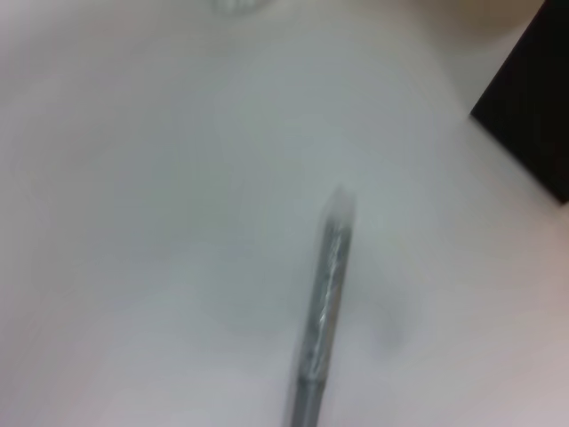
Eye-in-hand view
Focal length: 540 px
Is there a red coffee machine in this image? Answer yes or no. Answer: no
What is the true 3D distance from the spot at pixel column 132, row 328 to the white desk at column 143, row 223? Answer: 5.4 centimeters
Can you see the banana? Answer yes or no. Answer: no
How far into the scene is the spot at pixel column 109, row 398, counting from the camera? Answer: 25.9 centimeters
